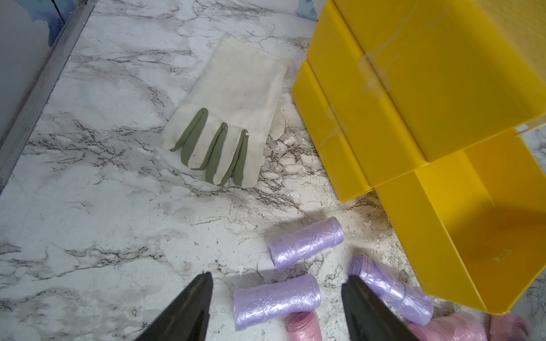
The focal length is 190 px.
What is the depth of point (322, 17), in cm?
22.2
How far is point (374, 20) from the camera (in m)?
0.170
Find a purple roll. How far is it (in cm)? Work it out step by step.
Location: (264, 302)
Edges: (233, 311), (319, 292)
Apparent span = sqrt((319 - 233)^2 + (311 - 292)^2) = 88 px
Real span ≈ 9.9 cm
Depth = focal length * real span / apparent span = 190 * 9.9 / 88 = 21.4 cm
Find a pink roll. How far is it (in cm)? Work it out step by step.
Location: (304, 327)
Edges: (286, 326), (319, 326)
Apparent span = 319 - 286 = 33 px
Real span ≈ 3.8 cm
Depth = focal length * real span / apparent span = 190 * 3.8 / 33 = 21.9 cm
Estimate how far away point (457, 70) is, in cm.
12.9
